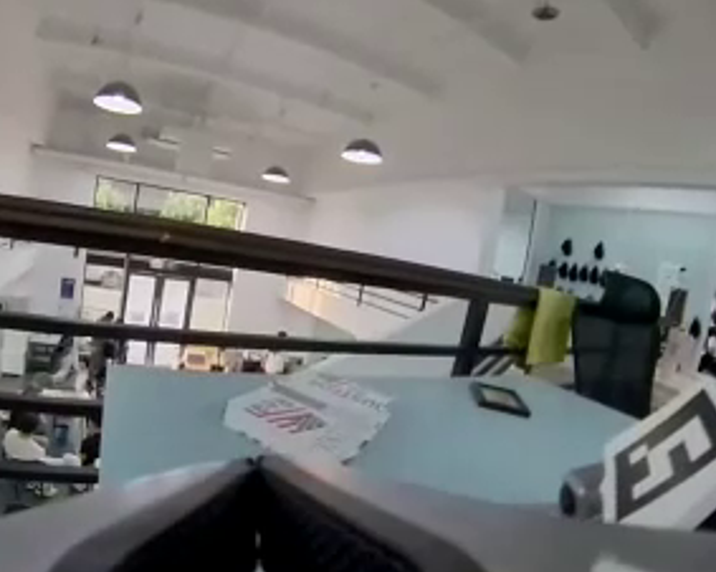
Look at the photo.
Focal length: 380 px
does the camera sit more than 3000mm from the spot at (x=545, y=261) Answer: Yes
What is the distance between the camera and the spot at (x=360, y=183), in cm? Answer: 627.4
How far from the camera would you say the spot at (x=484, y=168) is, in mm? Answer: 5101
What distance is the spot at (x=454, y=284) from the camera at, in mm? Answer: 1111
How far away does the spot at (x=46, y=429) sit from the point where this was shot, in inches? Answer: 150.2
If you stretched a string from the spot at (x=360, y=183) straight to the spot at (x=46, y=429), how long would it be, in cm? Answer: 608.9
